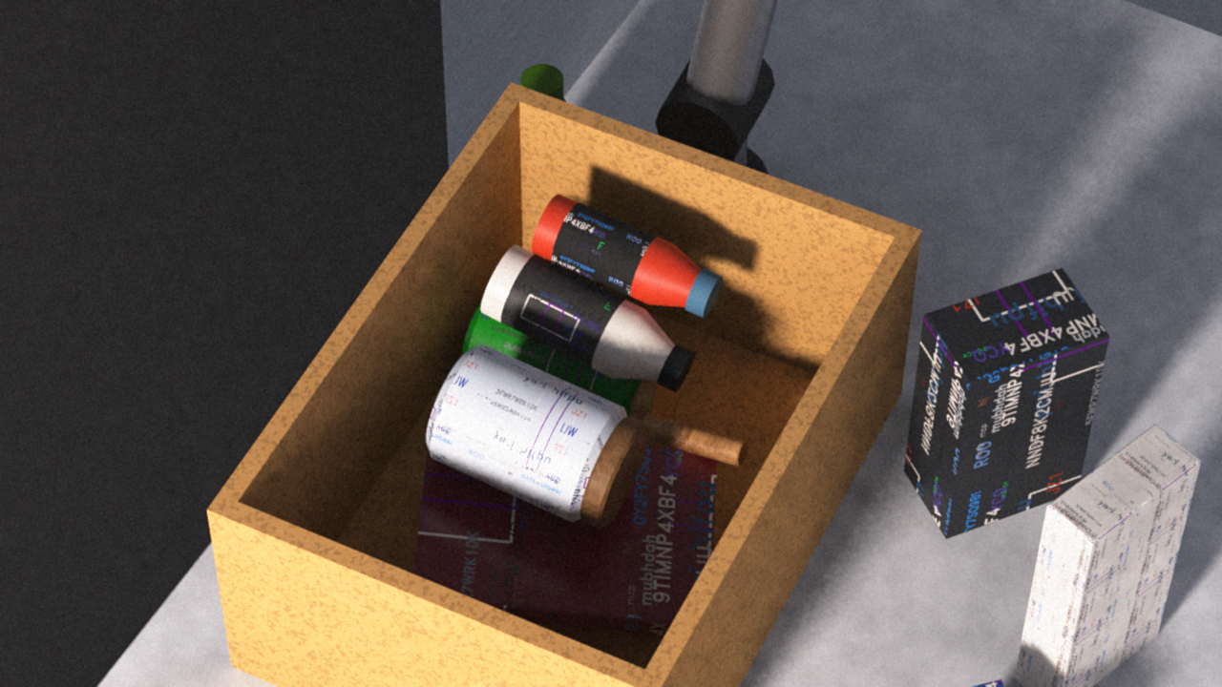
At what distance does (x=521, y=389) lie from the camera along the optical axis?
1.968m

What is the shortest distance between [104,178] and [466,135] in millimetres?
945

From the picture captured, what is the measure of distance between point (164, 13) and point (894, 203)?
581mm

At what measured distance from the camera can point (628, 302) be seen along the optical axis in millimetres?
2061

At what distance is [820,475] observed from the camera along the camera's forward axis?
6.603ft

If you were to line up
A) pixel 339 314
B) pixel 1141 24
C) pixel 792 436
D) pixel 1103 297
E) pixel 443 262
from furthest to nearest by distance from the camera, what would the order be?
pixel 339 314, pixel 1141 24, pixel 1103 297, pixel 443 262, pixel 792 436

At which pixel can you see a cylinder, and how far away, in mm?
[696, 440], 2042 mm

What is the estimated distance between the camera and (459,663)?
1.882 metres

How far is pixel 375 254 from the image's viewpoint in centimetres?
295.4

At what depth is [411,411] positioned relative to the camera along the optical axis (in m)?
2.126

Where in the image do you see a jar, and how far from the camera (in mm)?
(537, 437), 1955 mm

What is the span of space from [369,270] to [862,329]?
3.450ft

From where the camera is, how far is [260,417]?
286.1cm

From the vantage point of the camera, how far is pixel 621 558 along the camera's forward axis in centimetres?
200.3

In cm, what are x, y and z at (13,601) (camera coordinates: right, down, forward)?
(-48.8, 21.1, 256.1)

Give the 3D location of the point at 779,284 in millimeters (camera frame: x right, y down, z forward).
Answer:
(114, -40, 2119)

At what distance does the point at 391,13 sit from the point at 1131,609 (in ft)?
3.483

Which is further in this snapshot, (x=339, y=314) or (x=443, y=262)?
(x=339, y=314)

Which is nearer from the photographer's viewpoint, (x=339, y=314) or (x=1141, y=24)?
(x=1141, y=24)
